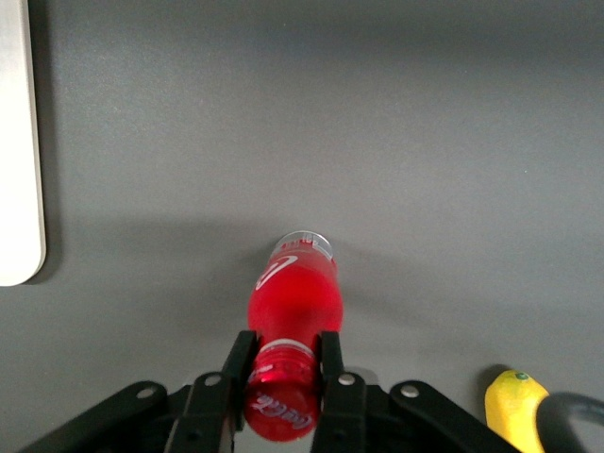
1. How far is the bottle near 294,297 from me, looking through this camera, in millimeters?
166
2. How far is point 577,369 from me, looking through this camera, in millimeters?
305
3. How far is point 583,427 from me, looking through this camera, in millimeters?
313
4. How far is point 209,119 from me, looking through this camera, in millimeters?
280
5. How far is point 447,265 from me, looking through this camera, in millimeters?
293
